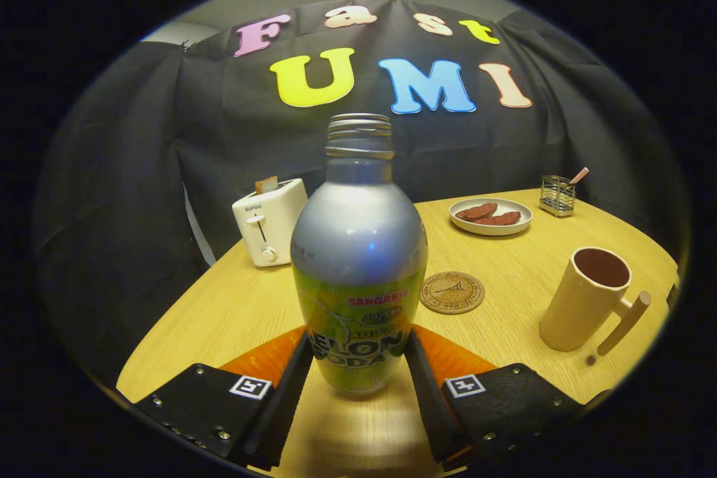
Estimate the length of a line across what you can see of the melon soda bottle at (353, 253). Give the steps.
True span ≈ 5.4 cm
Edge pixels: (292, 253), (426, 253)
Span in the image = 426 - 292 = 134 px
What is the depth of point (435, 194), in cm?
71.3
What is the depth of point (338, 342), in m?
0.10
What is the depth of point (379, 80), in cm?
54.1
